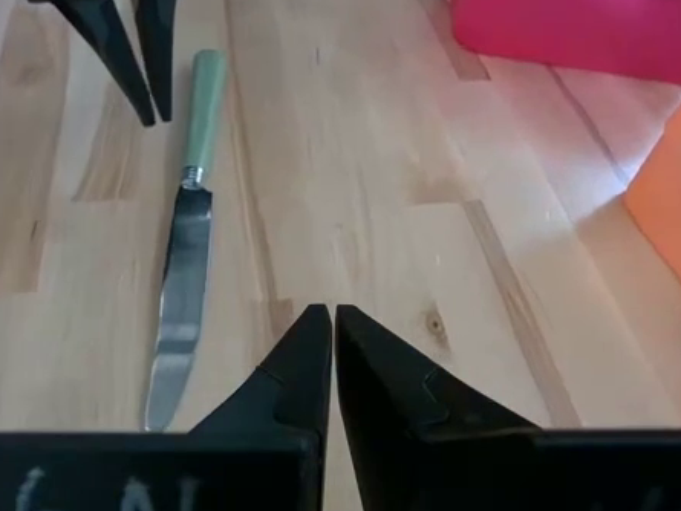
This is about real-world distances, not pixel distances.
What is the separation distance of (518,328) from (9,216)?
0.789 feet

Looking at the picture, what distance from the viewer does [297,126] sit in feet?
0.927

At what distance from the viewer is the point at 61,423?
0.178 m

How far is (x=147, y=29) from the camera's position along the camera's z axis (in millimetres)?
202

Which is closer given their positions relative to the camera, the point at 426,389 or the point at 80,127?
the point at 426,389

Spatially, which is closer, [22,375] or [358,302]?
[22,375]

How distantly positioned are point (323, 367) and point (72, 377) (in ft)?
0.504

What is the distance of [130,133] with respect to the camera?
0.261 m

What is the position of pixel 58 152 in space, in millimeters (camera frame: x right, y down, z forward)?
(-147, -54, 247)

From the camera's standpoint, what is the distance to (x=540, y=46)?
33.7 cm

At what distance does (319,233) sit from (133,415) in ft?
0.378

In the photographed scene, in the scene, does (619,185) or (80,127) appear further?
(619,185)

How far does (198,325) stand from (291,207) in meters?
0.077

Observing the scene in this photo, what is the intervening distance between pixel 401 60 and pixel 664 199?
6.75 inches

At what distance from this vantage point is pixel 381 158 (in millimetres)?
278

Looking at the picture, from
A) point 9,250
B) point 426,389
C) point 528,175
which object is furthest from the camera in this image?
point 528,175

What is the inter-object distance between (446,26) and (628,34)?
0.369 ft

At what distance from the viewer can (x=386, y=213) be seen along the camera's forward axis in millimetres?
257

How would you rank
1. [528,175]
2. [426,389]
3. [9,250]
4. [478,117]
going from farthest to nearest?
1. [478,117]
2. [528,175]
3. [9,250]
4. [426,389]

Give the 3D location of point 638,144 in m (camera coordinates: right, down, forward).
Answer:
(0.178, -0.067, 0.316)

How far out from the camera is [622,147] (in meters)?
0.312

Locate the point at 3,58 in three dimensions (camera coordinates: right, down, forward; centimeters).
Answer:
(-20.2, -11.8, 27.9)

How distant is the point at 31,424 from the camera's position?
0.176m
